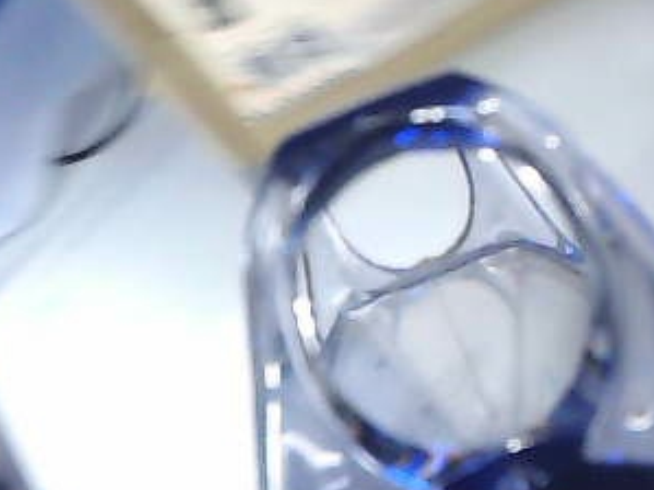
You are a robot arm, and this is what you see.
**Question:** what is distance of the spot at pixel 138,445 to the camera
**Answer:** 44.4 centimetres.

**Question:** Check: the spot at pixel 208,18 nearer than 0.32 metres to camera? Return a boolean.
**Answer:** False

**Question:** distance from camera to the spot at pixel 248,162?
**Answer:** 44.4 centimetres.

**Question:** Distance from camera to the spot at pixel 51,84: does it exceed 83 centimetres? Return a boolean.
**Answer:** False

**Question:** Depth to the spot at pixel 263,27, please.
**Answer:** 40.6 centimetres.

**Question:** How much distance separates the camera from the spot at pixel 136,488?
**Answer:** 43.6 centimetres.

